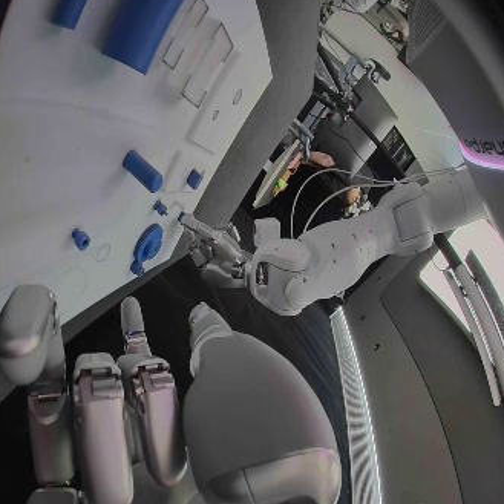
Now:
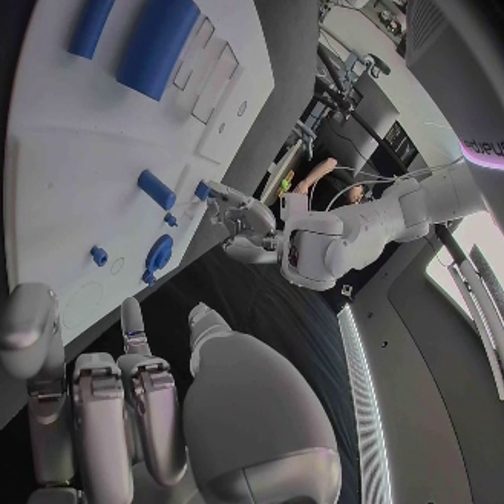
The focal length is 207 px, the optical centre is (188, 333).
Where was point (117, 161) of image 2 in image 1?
[100, 138]
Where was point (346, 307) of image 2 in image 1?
[339, 308]
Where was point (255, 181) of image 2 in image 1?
[250, 177]
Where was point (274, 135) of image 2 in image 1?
[271, 130]
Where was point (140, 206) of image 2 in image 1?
[126, 189]
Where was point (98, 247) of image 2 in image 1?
[80, 230]
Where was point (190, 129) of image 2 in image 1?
[182, 112]
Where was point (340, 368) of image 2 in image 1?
[332, 369]
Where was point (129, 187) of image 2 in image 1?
[114, 168]
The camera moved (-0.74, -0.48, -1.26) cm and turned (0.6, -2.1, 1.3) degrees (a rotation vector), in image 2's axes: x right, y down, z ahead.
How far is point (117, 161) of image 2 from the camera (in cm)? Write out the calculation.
Match in image 1: (100, 138)
Lens distortion: too large to triangulate
Depth by eye ≈ 13.5 cm
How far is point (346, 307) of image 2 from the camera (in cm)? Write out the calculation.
Match in image 1: (339, 308)
Lens distortion: too large to triangulate
Depth by eye ≈ 251.5 cm
